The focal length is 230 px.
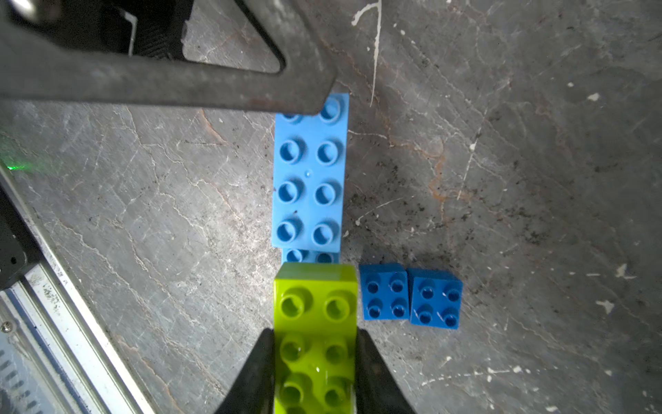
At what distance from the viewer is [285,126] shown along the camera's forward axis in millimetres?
98

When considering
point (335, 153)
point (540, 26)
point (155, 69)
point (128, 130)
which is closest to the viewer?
point (155, 69)

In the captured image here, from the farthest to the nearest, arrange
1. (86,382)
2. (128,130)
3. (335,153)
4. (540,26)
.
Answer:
(86,382), (128,130), (540,26), (335,153)

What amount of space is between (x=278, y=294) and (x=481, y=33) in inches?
7.89

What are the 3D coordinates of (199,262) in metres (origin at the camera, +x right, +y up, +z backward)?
(-0.100, -0.042, -0.194)

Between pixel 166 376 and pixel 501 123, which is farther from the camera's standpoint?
pixel 166 376

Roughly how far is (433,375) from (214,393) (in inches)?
7.25

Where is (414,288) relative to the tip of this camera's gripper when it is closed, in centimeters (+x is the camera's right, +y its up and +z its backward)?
(6.4, 0.0, -6.1)

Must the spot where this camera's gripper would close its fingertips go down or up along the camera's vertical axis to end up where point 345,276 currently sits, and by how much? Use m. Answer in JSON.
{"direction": "up", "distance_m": 0.026}

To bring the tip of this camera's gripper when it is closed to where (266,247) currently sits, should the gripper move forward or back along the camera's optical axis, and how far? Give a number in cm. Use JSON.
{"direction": "forward", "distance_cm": 9.1}

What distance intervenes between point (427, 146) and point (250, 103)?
5.46 inches

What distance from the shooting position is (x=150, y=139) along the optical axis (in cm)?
19.0

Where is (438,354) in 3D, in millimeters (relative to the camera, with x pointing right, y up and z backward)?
(92, -105, -178)

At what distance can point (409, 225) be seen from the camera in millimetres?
172

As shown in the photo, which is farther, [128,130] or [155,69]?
[128,130]

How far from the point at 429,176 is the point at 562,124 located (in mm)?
91

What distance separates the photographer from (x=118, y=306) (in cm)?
20.7

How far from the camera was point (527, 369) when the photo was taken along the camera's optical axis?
0.561 ft

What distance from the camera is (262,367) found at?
0.07m

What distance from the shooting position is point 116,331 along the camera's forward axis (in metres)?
0.21

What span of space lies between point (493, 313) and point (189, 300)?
0.24m

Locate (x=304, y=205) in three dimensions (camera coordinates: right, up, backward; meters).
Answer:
(-0.006, 0.001, -0.101)

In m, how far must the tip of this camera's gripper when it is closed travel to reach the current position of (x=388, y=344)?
0.11

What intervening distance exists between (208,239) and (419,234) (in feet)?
0.55

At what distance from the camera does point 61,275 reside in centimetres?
21.1

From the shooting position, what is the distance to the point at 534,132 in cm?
15.8

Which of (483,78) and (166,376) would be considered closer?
(483,78)
